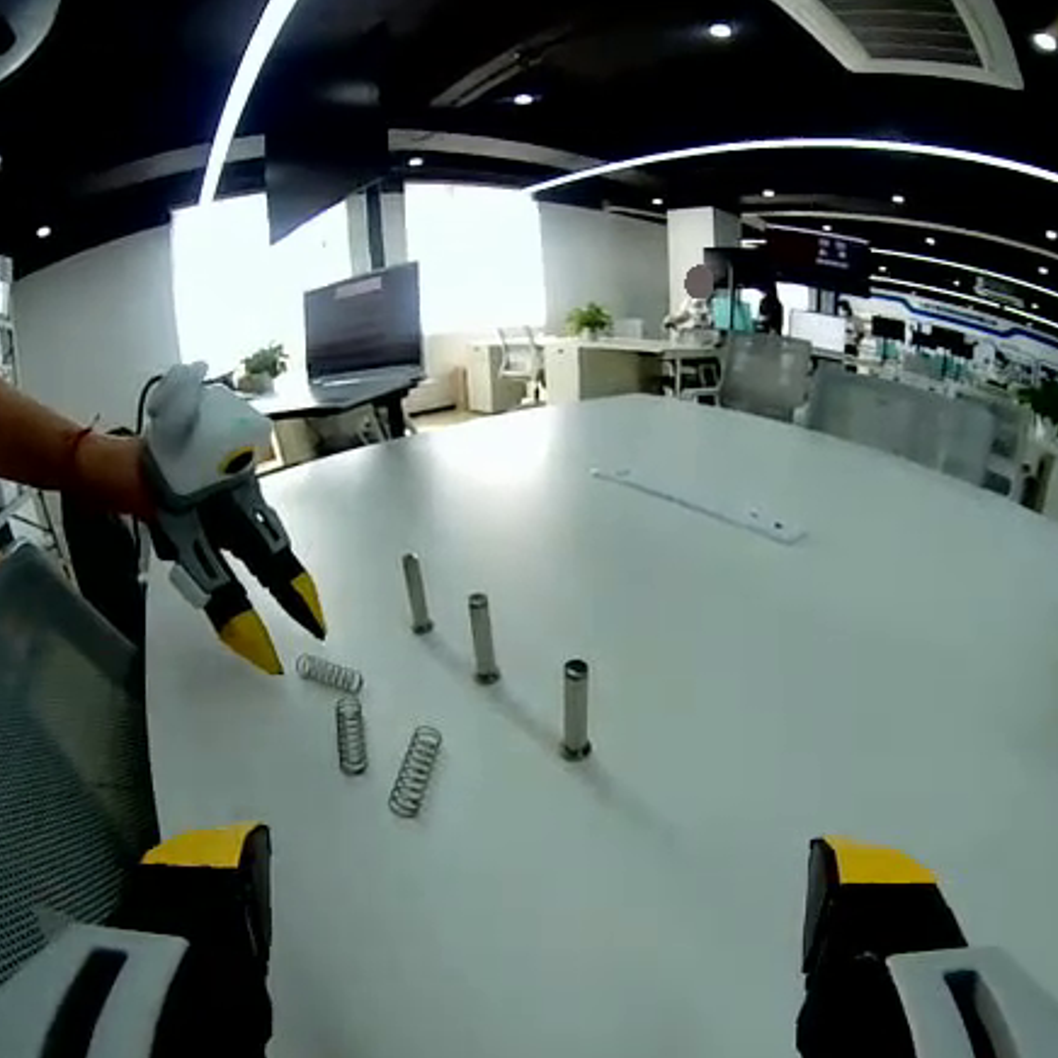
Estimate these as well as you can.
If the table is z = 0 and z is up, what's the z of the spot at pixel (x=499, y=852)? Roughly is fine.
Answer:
about 0 cm
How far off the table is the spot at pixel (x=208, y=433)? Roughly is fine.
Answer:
about 17 cm
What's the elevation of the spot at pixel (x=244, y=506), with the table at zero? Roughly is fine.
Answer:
about 11 cm
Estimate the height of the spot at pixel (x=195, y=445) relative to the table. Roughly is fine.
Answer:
about 17 cm
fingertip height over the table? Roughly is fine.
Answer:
about 9 cm
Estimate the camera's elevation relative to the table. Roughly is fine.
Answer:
about 21 cm
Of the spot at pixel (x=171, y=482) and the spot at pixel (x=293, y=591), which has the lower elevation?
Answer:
the spot at pixel (x=293, y=591)
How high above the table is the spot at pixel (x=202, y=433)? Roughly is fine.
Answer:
about 18 cm
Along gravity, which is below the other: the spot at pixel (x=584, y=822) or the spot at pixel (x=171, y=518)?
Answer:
the spot at pixel (x=584, y=822)
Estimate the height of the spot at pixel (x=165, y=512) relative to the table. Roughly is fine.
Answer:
about 13 cm
